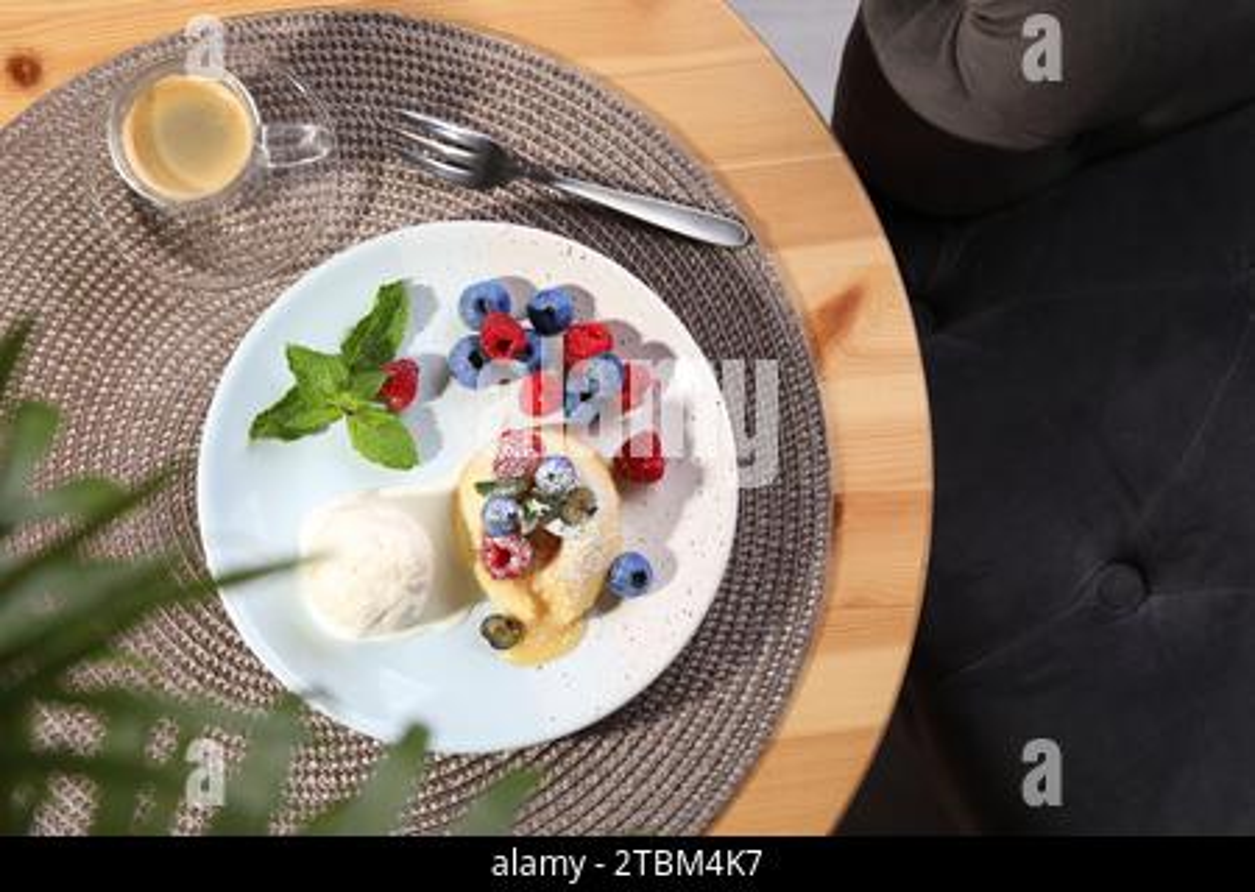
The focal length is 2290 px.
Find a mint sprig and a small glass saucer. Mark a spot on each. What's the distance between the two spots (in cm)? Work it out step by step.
Mint sprig: at (347, 388), depth ~ 107.4 cm
Small glass saucer: at (232, 218), depth ~ 111.0 cm
Gap across the image ~ 10.3 cm
Depth gap = 111.0 - 107.4 = 3.6 cm
Total distance = sqrt(gap across the image**2 + depth gap**2) = sqrt(10.3**2 + 3.6**2) = 10.9 cm
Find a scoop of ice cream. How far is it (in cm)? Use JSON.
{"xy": [366, 567], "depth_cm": 105.7}
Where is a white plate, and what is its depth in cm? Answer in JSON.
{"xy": [450, 436], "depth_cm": 110.9}
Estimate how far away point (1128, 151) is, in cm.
132.6
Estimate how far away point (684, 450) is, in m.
1.10
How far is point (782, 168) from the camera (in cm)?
113.1
